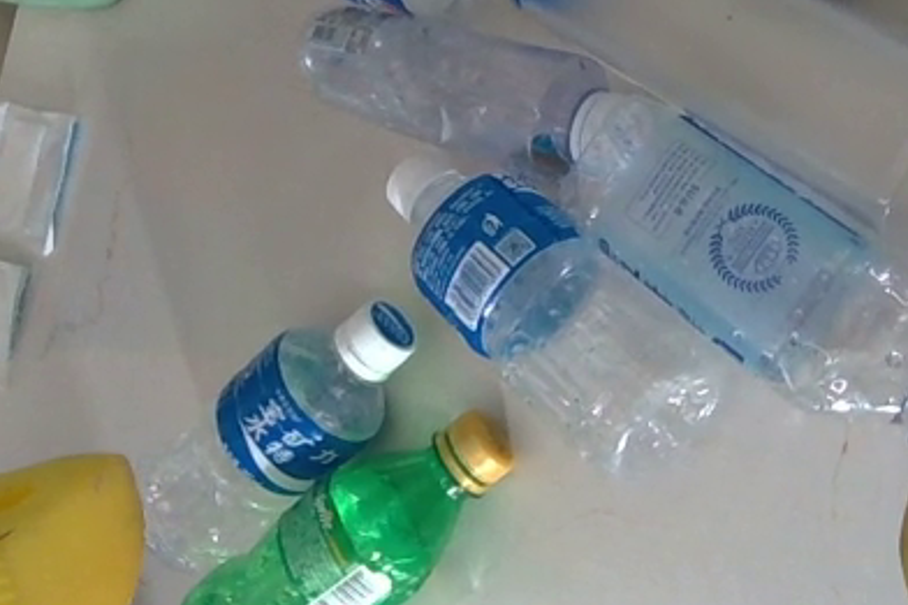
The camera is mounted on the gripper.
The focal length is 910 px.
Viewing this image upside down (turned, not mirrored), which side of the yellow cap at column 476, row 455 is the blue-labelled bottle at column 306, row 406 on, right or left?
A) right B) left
A
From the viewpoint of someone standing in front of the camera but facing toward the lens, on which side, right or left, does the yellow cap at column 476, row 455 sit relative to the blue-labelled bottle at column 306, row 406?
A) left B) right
A
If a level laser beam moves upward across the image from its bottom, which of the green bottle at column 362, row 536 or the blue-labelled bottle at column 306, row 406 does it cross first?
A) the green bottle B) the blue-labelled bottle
A
